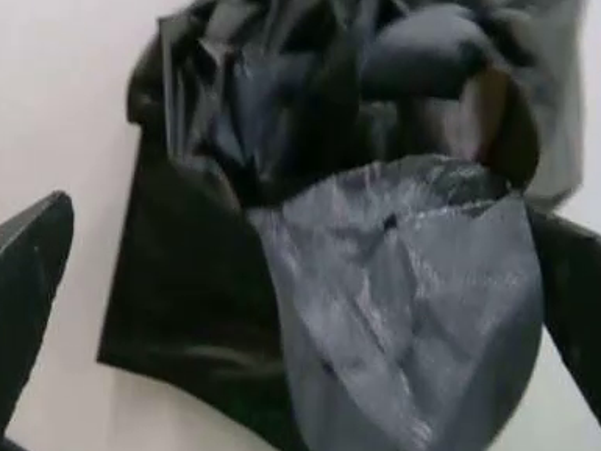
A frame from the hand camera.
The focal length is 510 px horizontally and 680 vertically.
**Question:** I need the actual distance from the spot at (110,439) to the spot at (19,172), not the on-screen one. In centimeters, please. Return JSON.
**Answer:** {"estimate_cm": 25.4}

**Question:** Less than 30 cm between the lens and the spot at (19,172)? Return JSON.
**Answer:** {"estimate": false}

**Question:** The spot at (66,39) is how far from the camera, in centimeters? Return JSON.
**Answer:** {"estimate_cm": 50.3}

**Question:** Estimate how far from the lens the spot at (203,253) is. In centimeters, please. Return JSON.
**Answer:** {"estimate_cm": 48.5}

